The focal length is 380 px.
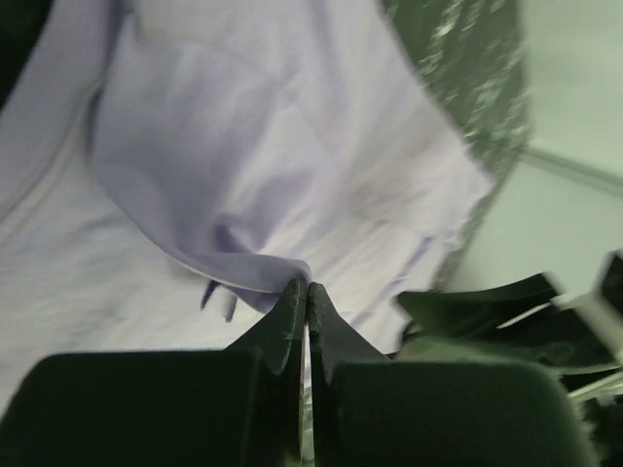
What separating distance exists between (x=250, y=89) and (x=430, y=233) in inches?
16.69

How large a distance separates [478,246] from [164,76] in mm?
863

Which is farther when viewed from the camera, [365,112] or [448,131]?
[448,131]

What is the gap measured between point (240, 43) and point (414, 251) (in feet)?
1.37

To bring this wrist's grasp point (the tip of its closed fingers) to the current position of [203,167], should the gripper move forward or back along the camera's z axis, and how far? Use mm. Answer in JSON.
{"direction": "forward", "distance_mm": 38}

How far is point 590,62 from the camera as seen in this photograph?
1.463 ft

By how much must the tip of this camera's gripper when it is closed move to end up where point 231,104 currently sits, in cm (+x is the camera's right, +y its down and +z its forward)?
(-3.7, -8.3, 3.2)

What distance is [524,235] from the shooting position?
0.84 m

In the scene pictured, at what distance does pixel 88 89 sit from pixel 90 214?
0.164ft

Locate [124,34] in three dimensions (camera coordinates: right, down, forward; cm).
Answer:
(-6.8, -7.3, 13.5)

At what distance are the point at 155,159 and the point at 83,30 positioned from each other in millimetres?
54

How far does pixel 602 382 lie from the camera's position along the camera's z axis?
0.716ft

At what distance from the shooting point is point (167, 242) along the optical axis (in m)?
0.18

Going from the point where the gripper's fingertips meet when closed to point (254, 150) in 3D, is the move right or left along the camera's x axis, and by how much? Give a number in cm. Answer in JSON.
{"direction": "left", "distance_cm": 3.0}

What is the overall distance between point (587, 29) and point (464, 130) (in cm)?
15.1

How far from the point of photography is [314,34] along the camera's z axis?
0.654 feet

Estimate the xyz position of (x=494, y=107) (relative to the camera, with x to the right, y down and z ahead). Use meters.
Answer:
(0.243, -0.174, 0.504)

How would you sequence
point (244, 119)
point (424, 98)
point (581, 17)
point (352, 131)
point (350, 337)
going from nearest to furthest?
point (350, 337), point (244, 119), point (352, 131), point (424, 98), point (581, 17)

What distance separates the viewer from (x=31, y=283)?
0.15 meters

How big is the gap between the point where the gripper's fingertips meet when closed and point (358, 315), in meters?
0.35

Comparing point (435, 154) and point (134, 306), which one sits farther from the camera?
point (435, 154)

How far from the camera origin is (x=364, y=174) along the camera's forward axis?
31.3 cm

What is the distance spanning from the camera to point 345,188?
0.30 meters

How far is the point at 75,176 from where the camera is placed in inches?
5.70

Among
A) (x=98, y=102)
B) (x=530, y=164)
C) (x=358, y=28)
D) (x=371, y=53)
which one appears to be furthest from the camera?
(x=530, y=164)

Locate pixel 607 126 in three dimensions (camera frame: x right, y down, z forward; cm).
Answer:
(45.7, -17.1, 58.1)
